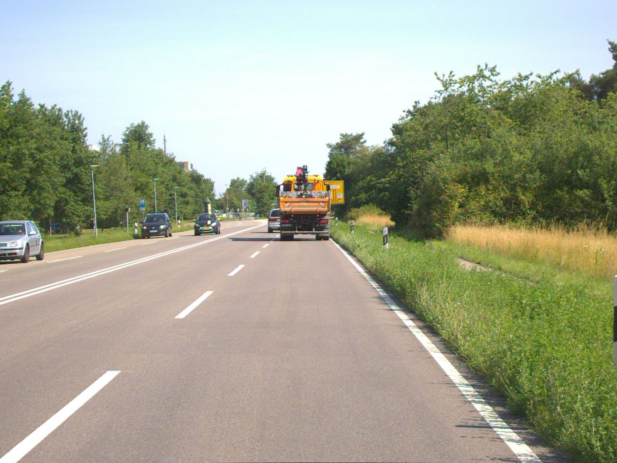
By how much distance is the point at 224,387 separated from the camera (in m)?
11.4

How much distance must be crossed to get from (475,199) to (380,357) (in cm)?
4434

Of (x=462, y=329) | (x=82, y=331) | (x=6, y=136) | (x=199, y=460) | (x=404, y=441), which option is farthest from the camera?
(x=6, y=136)

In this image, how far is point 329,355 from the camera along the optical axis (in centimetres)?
1383

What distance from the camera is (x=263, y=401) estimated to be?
10576 millimetres

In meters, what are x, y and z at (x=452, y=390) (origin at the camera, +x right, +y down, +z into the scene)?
(1.23, 1.35, 11.28)

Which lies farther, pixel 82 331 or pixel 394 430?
pixel 82 331

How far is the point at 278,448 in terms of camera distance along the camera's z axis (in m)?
8.44

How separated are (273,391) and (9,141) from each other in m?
67.4

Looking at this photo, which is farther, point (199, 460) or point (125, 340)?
point (125, 340)

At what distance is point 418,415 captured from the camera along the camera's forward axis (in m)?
9.91

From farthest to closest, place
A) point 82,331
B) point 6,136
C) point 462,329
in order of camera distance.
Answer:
point 6,136, point 82,331, point 462,329

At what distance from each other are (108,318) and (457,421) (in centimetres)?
950

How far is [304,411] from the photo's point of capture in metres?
10.00

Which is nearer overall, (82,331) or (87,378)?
(87,378)

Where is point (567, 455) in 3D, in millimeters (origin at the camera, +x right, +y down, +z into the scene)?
(1607, 1377, 8190)

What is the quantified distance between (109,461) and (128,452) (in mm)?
247

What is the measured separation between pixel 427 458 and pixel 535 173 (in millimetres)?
49882

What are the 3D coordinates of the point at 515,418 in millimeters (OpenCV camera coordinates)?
(1509, 1353, 9648)

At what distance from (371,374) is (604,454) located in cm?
554

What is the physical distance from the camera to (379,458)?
8114mm

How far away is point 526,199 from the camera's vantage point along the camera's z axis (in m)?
56.1

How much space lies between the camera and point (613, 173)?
53.9 m
